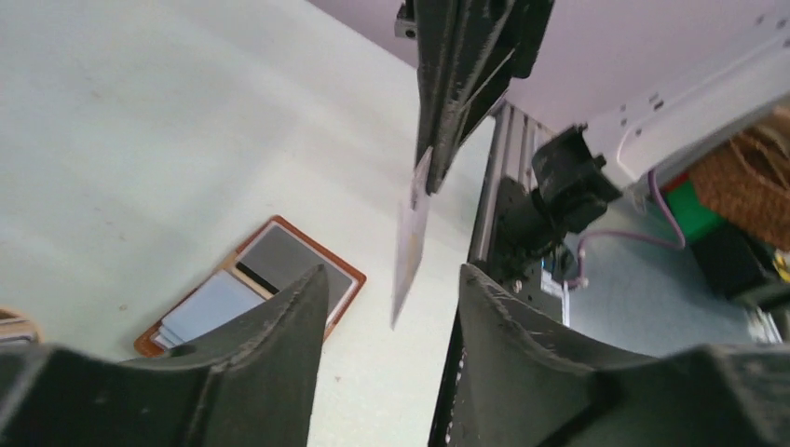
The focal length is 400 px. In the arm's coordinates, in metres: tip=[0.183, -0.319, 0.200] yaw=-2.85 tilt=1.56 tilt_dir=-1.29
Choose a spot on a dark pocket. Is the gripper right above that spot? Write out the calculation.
Dark pocket: pixel (280, 261)
Spot straight below the gripper: (282, 403)
Offset right in the picture ≈ -0.022 m
Offset up in the picture ≈ 0.109 m
Picture right, in the arm's axes = (cos(yaw), sin(yaw)) = (cos(-2.85), sin(-2.85)) = (-0.958, -0.287)
Picture up, in the arm's axes = (-sin(yaw), cos(yaw)) = (0.287, -0.958)
Move = offset right * picture right + offset up * picture up = -0.022 * (-0.958, -0.287) + 0.109 * (0.287, -0.958) = (0.052, -0.098) m
Goal = tip + move = (0.183, -0.319) + (0.052, -0.098) = (0.235, -0.417) m
Length of the move = sqrt(0.052^2 + (-0.098)^2) = 0.111 m
Lined up (within 0.02 m)? 0.111 >= 0.02, so no
